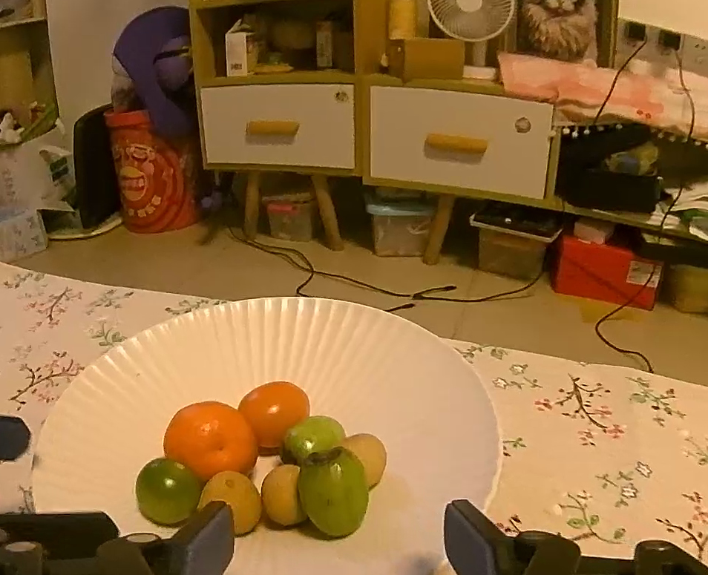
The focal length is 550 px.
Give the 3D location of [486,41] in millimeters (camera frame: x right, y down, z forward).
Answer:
(285, -546, 1103)

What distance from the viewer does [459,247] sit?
4.041 ft

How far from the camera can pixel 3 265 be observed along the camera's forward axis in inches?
18.22

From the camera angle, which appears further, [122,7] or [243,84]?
[122,7]

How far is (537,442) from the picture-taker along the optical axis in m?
0.27

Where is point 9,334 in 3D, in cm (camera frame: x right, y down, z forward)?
(-27.2, 2.7, 37.7)

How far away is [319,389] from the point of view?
0.955ft

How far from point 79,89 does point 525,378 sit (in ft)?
5.79

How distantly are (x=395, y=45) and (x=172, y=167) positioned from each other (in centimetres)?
65.9

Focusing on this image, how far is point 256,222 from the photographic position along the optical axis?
4.357ft

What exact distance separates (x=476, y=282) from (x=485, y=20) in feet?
1.84

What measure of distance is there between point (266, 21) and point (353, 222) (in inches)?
20.76

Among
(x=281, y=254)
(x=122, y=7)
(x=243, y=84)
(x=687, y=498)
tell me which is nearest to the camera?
(x=687, y=498)

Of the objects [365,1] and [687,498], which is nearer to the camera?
[687,498]

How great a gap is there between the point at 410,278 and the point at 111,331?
0.84m

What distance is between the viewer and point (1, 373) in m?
0.33

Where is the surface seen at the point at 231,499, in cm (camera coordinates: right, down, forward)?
(-4.9, 8.3, 20.4)

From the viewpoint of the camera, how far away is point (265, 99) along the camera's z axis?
1.13 m

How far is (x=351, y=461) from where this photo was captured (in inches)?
7.97

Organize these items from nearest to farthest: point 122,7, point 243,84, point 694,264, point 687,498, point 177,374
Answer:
point 687,498 → point 177,374 → point 694,264 → point 243,84 → point 122,7

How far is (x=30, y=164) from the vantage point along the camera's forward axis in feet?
4.64

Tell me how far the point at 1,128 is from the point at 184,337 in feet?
4.95

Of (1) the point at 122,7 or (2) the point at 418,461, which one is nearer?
(2) the point at 418,461
